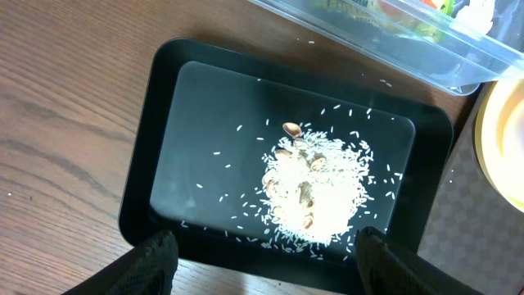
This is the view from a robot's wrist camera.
Input: How far in the gripper's pointing direction does the yellow plate located at x=499, y=125 lie beyond the fingertips (millimetres)? Format: JSON
Output: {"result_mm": 176}
Input: Which way to the yellow plate located at x=499, y=125 from the tool tip, left or right? Format: JSON
Output: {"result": "right"}
